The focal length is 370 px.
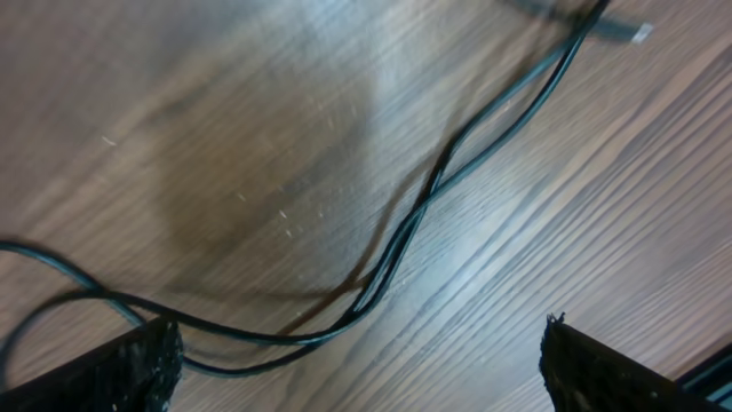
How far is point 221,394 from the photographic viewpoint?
0.762 ft

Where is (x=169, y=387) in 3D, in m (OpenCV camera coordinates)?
(-0.048, 0.044, 0.090)

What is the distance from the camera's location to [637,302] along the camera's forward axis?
0.248 meters

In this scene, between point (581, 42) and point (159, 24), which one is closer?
point (159, 24)

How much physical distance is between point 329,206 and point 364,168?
2.7cm

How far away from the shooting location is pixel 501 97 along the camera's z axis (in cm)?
19.1

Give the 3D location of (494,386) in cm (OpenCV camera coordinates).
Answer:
(8.9, 12.5, 25.7)

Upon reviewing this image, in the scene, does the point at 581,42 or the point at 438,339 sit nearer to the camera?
the point at 581,42

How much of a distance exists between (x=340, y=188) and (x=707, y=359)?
0.996 ft

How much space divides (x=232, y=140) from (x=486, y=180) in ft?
0.444

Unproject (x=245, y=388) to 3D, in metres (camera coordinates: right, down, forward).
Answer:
(-0.077, 0.114, 0.232)

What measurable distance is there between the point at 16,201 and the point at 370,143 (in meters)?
0.175

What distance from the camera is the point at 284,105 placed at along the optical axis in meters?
0.180

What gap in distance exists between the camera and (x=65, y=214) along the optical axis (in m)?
0.184

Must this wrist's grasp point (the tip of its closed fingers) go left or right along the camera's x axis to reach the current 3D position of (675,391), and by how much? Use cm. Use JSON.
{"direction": "right", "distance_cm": 5.2}

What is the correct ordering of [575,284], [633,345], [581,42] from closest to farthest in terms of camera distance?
[581,42] → [575,284] → [633,345]

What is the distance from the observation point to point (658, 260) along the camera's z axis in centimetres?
23.9

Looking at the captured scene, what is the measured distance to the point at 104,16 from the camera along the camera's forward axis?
159 mm

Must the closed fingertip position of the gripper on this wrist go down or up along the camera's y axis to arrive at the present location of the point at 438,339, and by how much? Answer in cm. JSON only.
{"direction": "down", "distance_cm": 5.1}

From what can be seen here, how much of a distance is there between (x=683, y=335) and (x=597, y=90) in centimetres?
19.7

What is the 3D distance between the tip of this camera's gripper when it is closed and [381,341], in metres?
0.147

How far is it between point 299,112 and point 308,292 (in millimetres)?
101

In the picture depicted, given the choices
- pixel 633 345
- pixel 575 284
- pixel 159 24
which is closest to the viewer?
pixel 159 24

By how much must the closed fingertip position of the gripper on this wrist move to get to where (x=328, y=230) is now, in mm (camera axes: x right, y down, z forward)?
(-20, -21, 109)

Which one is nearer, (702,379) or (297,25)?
(297,25)

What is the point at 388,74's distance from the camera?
0.181 meters

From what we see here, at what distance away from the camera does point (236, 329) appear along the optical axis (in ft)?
0.713
